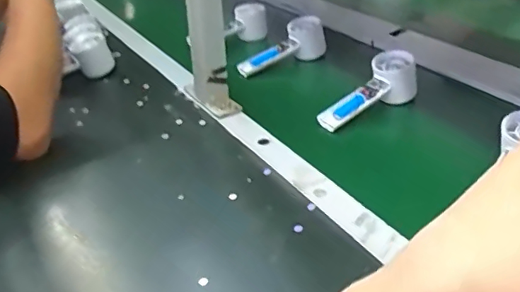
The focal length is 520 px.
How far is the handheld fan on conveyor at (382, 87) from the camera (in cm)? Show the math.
Edges: (316, 117), (416, 77)
Real size ≈ 15.0 cm
Apparent size = √((416 - 316)² + (117 - 77)²) = 108 px
Distance = focal length × real size / apparent size = 520 × 15.0 / 108 = 72.2 cm
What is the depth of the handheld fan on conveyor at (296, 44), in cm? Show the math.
Edges: (237, 64), (325, 41)
Real size ≈ 15.1 cm
Apparent size = √((325 - 237)² + (64 - 41)²) = 91 px
Distance = focal length × real size / apparent size = 520 × 15.1 / 91 = 86.3 cm
